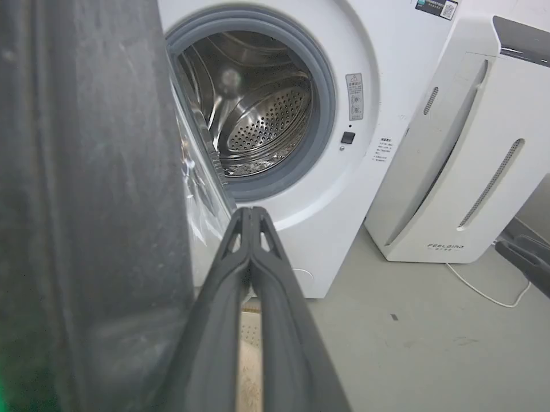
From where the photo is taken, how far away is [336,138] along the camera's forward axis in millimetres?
521

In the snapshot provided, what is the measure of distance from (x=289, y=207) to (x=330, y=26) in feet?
1.097

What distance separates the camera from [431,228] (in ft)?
3.000

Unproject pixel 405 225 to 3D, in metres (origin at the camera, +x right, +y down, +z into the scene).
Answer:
(0.426, 0.063, 0.947)

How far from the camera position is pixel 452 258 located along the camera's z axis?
3.391 feet

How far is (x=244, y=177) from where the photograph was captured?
1.888 ft

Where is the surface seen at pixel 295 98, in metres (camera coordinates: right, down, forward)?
(0.057, -0.314, 0.806)

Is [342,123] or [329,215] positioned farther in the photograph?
[329,215]

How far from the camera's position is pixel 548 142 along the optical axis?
77.1 centimetres

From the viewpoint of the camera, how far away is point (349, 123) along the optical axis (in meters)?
0.508

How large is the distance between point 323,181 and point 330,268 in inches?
9.86

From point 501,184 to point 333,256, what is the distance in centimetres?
57.1

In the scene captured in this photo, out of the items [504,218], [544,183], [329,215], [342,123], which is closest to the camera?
[342,123]

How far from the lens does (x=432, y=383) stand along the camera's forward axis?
2.219 ft

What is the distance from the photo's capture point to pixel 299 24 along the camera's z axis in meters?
0.405

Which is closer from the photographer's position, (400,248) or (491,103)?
(491,103)

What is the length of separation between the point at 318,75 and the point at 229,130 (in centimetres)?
46.2

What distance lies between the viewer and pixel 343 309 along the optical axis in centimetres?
80.7

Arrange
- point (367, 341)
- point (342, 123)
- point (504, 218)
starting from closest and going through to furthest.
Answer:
1. point (342, 123)
2. point (367, 341)
3. point (504, 218)

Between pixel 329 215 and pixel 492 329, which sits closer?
pixel 329 215

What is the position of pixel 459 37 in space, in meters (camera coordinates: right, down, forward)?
(0.485, -0.444, 0.728)

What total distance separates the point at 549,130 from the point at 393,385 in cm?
77.5

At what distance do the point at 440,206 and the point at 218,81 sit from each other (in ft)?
2.448
